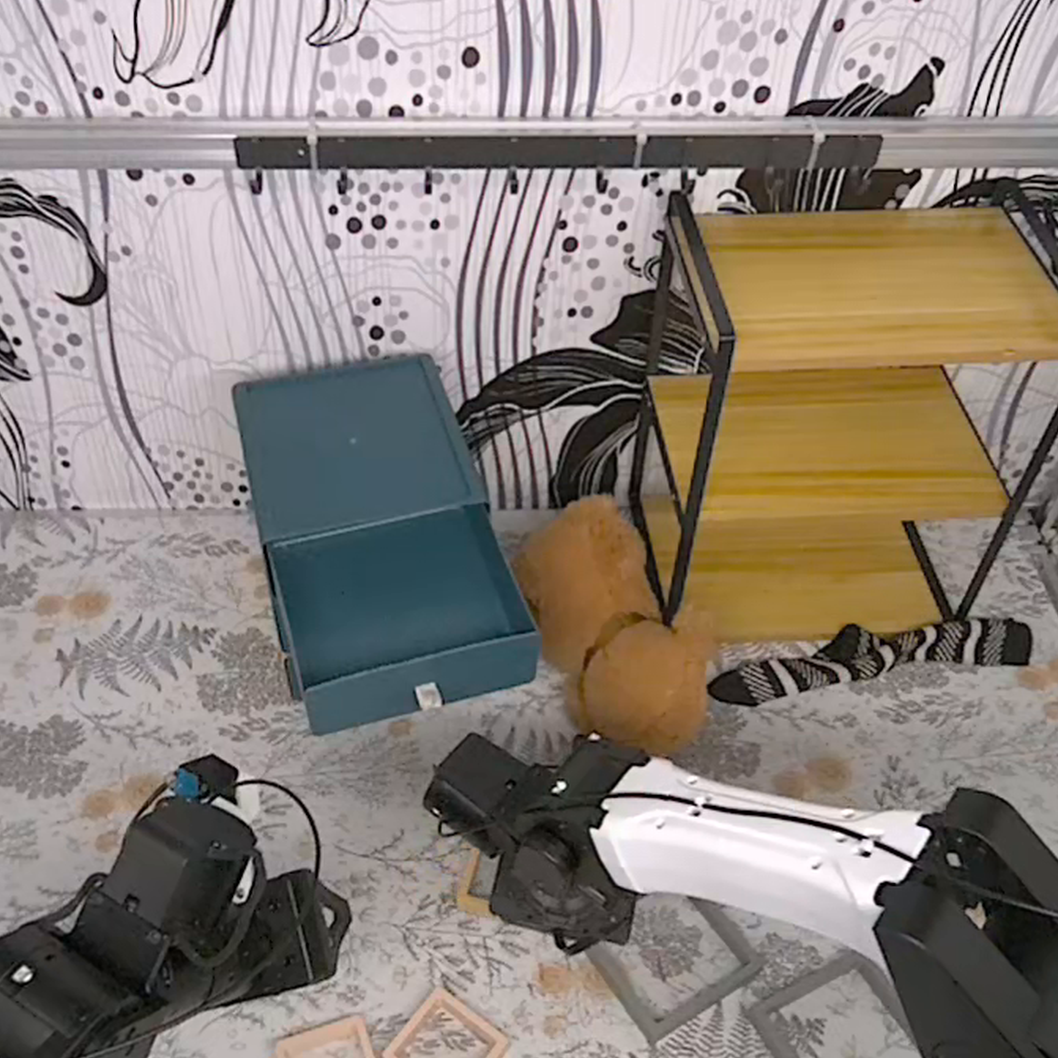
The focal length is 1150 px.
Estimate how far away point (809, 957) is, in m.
0.92
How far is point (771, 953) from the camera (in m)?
0.92
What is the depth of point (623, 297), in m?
1.08
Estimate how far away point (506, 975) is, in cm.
91.2
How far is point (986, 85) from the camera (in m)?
0.93
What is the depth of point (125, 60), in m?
0.91
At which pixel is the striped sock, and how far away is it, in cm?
(855, 651), 110.1 cm
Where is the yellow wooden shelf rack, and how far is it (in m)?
(989, 298), 0.943 m
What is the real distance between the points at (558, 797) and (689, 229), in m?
0.51
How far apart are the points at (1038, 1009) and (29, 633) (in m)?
0.94
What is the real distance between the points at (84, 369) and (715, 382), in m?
0.62
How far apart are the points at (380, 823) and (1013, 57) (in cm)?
80.5
